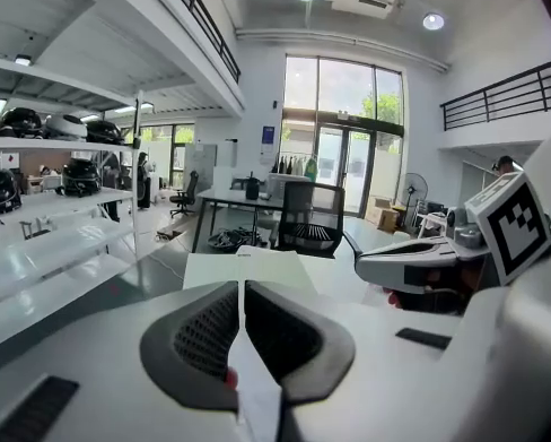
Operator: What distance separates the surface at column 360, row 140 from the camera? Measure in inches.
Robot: 220.4 in
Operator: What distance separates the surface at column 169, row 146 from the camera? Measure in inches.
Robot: 215.4 in
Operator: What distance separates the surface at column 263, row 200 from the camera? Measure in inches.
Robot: 82.2 in
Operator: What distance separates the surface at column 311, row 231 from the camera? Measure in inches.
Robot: 67.9 in
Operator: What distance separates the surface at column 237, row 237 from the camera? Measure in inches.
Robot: 108.0 in
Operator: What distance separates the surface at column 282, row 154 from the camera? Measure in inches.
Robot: 220.2 in
